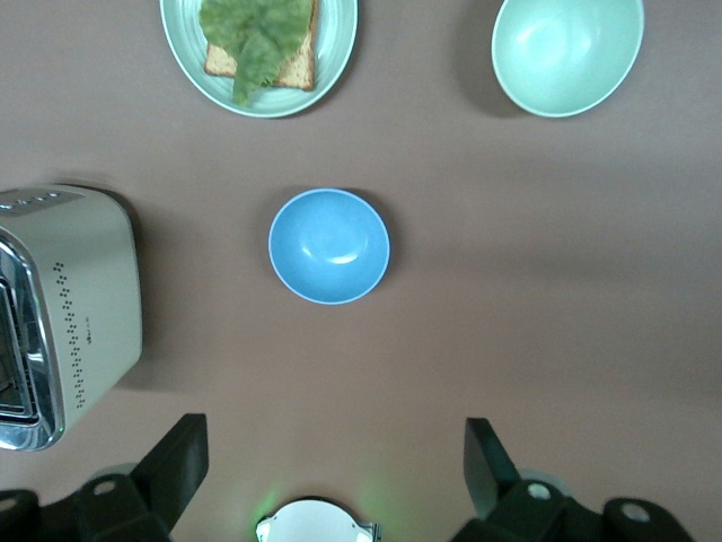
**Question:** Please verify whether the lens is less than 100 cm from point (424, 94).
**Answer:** Yep.

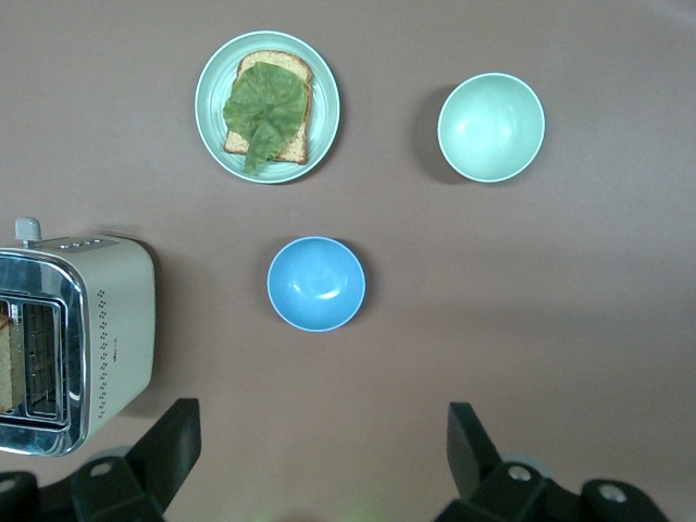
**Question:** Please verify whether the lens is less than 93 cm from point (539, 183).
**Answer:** Yep.

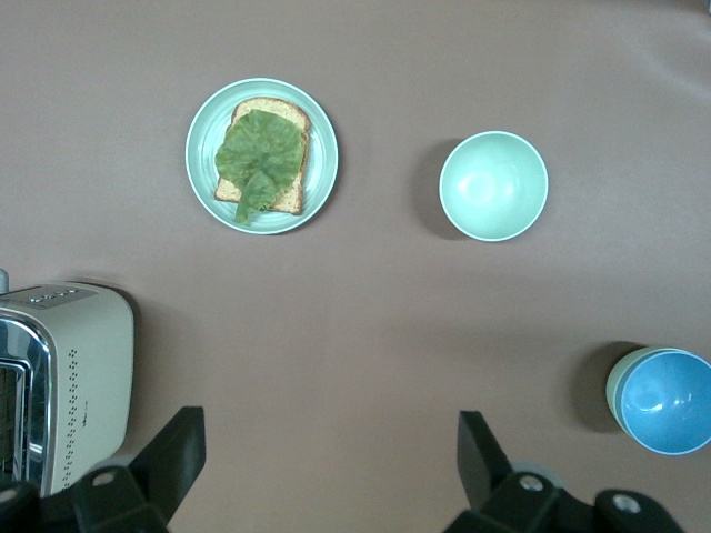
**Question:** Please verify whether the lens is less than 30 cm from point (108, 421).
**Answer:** Nope.

